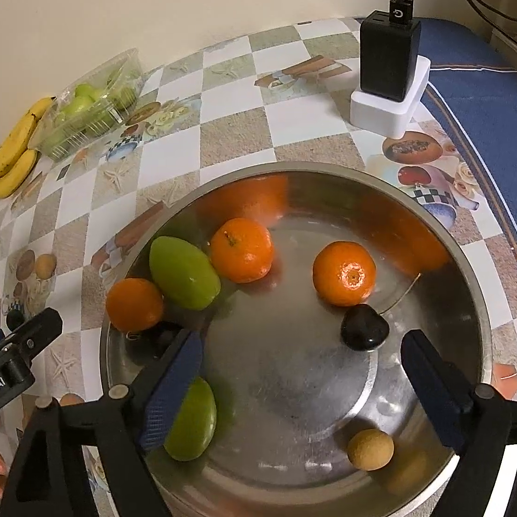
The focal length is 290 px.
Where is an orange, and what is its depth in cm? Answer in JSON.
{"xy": [342, 266], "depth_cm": 15.4}
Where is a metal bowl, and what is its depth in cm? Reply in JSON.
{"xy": [275, 473], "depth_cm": 14.1}
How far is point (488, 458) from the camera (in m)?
0.041
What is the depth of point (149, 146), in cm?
25.6
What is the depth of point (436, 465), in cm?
10.8
